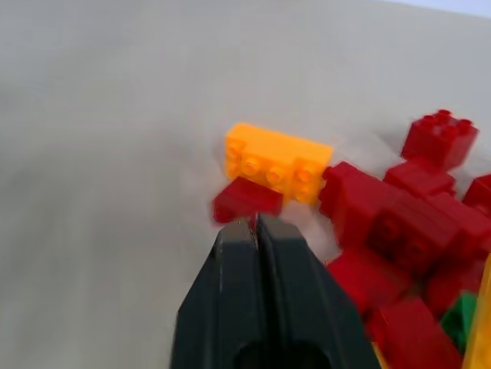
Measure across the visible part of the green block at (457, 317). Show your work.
Real span ~ 1.7 cm
Opposite edges: (452, 340), (463, 293)
Apparent span = sqrt((463 - 452)**2 + (340 - 293)**2) = 48 px
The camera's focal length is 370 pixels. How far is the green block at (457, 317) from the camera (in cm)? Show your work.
Distance from the camera = focal length * real span / apparent span = 370 * 1.7 / 48 = 13.1 cm
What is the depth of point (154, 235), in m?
0.19
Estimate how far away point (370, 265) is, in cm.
16.4
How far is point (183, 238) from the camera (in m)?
0.19
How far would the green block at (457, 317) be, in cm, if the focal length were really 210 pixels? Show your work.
Distance from the camera = focal length * real span / apparent span = 210 * 1.7 / 48 = 7.4 cm
